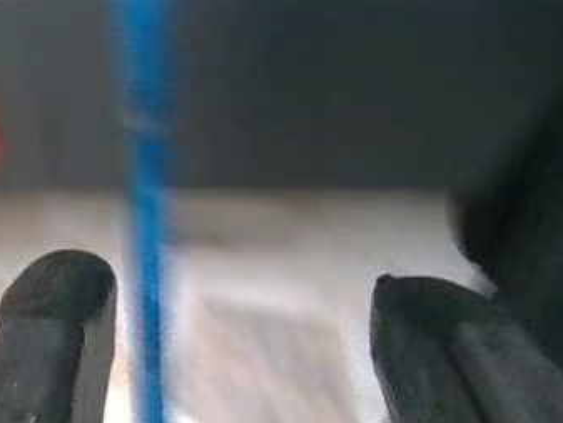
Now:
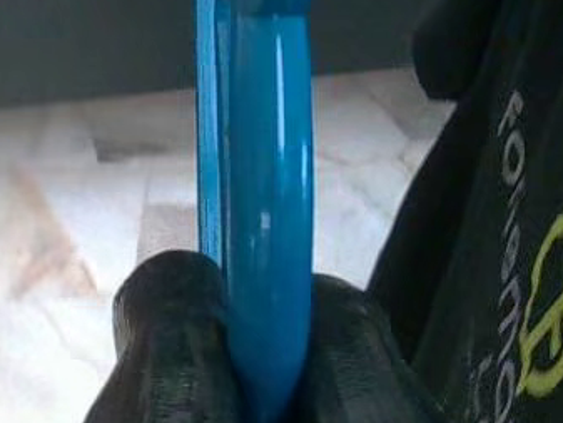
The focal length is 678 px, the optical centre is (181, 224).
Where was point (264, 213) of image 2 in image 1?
moved
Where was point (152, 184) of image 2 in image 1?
[208, 276]
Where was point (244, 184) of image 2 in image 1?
moved
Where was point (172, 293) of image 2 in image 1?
on the gripper
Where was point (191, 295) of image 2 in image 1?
on the gripper
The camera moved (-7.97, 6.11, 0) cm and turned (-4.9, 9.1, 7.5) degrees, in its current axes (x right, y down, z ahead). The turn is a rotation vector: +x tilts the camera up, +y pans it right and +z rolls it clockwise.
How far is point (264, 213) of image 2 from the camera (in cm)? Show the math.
Match in image 1: it moved, so can't triangulate
Depth: about 6.5 cm
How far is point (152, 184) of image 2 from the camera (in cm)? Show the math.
Match in image 1: (208, 276)
Lens distortion: small
Without the rotation = (208, 276) rotated by (4.9, -9.1, -7.5) degrees = (103, 221)
Parallax in x = 103 - 152 = -49 px
Pixels from centre = 103 - 181 = -78 px
Depth = (focal length * move right - pixels from centre * move ahead) / parallax = (678 * (-7.97) - (-78) * 0) / (-49) = (-5403.66 - 0) / (-49) = -5403.66 / (-49) = 110.3 cm
